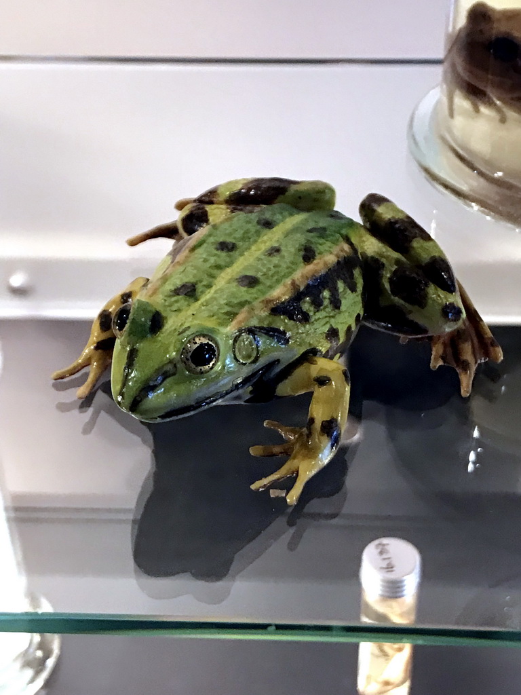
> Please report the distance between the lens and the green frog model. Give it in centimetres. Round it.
27 centimetres
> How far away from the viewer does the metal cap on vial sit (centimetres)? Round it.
27 centimetres
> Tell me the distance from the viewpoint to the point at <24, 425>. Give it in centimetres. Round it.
31 centimetres
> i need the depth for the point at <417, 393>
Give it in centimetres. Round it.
32 centimetres
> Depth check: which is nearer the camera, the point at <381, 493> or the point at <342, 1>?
the point at <381, 493>
